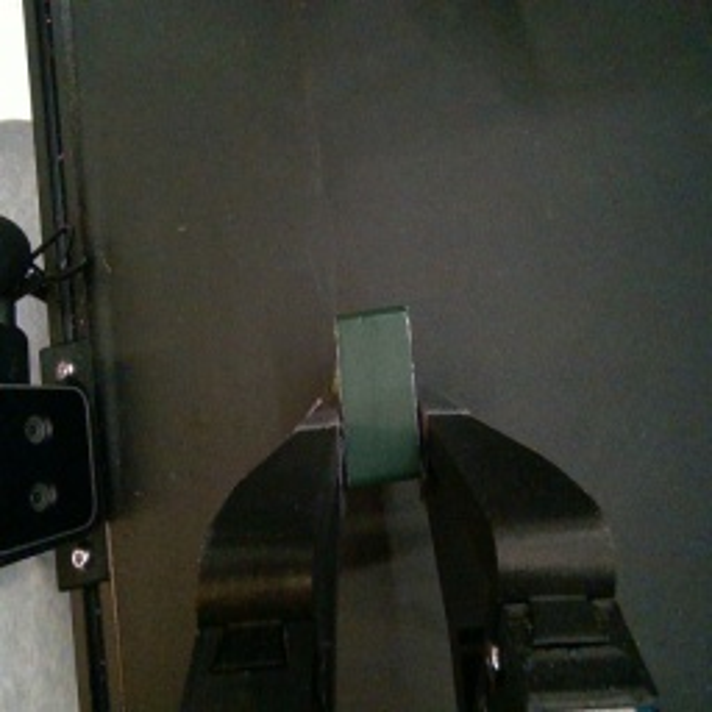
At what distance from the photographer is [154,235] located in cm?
18.8

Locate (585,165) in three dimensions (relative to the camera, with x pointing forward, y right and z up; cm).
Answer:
(18.9, 9.9, 6.1)

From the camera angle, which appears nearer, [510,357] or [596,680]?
[596,680]

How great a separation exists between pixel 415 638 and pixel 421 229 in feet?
0.402

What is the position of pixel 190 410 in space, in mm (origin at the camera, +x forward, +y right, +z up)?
(178, -69, -17)

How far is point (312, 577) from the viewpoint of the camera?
0.071 meters

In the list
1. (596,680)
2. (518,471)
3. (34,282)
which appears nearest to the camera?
(596,680)

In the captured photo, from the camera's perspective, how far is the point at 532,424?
0.572ft

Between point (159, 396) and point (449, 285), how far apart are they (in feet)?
0.409

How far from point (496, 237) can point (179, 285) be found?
135mm

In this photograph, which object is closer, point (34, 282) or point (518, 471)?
point (518, 471)

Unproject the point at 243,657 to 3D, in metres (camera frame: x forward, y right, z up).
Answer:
(0.068, -0.018, -0.036)

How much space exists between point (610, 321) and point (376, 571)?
0.122m

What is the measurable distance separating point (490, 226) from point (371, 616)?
0.128 metres

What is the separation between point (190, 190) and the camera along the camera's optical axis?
0.626 ft

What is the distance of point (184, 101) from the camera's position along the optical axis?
0.645 feet

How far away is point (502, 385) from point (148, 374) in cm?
14.5

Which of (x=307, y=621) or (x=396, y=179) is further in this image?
(x=396, y=179)

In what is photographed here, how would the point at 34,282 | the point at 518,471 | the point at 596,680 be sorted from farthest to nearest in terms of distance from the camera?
the point at 34,282
the point at 518,471
the point at 596,680

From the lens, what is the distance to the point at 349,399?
0.379 feet

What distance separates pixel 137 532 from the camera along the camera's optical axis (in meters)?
0.172

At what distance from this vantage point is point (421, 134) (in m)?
0.192

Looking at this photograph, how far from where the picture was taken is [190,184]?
0.191 metres
